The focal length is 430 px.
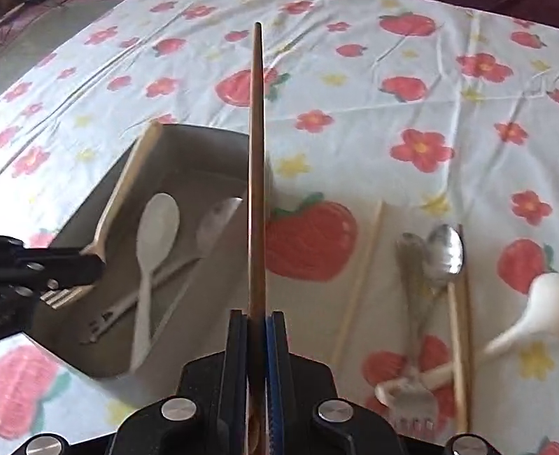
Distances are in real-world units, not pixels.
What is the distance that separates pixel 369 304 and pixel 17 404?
266 millimetres

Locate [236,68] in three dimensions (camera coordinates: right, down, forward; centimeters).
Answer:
(-5.1, -19.3, 49.9)

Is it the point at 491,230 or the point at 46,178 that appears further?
the point at 46,178

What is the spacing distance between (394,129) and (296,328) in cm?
21.6

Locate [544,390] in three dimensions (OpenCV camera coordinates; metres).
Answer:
(0.168, 0.103, 0.220)

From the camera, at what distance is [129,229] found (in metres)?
0.35

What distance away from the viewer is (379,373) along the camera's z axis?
0.25 m

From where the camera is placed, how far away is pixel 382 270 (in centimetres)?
29.6

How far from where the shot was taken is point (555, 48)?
1.510 ft

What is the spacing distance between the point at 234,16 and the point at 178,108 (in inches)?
9.72

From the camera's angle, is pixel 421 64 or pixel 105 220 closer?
pixel 105 220

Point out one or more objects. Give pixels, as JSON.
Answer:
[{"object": "dark chopstick", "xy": [255, 182]}]

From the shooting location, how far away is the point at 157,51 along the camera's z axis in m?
0.57

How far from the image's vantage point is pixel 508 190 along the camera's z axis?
1.064 feet

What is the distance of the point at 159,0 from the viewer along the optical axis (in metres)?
0.73

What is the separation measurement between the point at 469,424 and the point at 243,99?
1.238 ft

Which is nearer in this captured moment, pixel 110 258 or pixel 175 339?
pixel 175 339

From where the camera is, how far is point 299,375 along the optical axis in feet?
0.31
